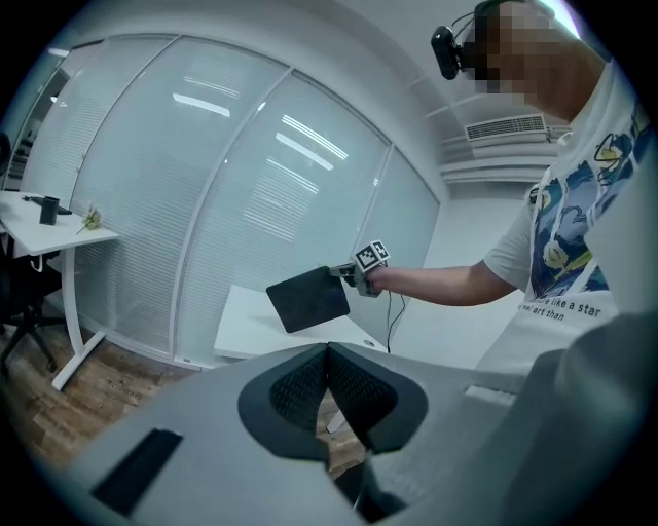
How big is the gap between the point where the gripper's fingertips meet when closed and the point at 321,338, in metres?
0.662

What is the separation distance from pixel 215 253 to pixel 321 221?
744 mm

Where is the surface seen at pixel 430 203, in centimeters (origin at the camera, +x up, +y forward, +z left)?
(76.4, 173.6, -131.2)

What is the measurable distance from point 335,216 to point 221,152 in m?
0.889

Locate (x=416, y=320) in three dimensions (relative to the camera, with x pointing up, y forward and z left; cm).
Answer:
(-74.2, 177.8, -113.1)

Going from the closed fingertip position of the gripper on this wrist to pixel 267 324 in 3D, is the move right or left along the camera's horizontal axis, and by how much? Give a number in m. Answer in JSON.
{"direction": "left", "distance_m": 0.277}

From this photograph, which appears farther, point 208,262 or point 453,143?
point 453,143

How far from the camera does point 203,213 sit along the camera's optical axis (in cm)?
74.8

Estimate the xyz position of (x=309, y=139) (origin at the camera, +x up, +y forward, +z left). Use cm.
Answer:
(89.9, 94.7, 13.9)

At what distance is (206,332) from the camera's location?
862 millimetres

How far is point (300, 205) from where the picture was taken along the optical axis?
102.7 cm

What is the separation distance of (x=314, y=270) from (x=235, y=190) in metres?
0.755

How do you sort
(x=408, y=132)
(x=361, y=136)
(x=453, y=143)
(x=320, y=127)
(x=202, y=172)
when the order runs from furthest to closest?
(x=453, y=143) > (x=408, y=132) > (x=361, y=136) > (x=320, y=127) > (x=202, y=172)

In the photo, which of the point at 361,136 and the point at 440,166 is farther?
the point at 440,166

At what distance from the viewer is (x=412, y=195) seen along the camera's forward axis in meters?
1.549

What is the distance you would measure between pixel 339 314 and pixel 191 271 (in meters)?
0.925

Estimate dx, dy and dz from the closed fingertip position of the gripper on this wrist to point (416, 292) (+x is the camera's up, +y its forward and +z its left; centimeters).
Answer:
(-3.3, 30.3, -24.8)

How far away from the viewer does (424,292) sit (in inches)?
15.87

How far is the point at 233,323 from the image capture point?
1.711 ft

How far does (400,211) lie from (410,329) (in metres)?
1.478

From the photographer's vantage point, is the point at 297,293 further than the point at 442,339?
No

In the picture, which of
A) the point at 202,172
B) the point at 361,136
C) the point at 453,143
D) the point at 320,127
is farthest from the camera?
the point at 453,143

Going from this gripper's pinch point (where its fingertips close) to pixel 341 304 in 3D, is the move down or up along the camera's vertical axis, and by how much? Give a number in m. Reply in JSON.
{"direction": "down", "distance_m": 0.098}

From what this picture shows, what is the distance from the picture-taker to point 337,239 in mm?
1211

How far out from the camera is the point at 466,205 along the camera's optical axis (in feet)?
5.593

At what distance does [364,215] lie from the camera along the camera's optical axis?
128.7cm

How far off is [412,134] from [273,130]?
1.627 meters
